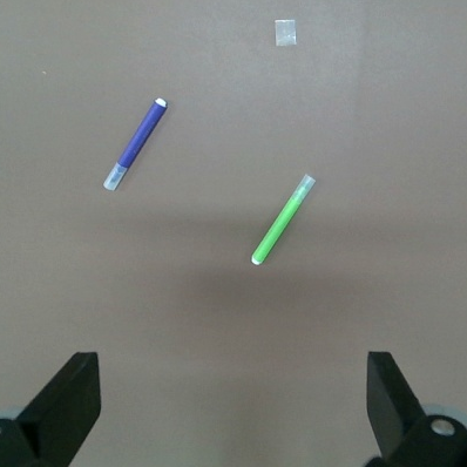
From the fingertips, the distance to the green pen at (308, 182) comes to 41.1 cm.
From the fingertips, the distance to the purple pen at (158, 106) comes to 43.8 cm.
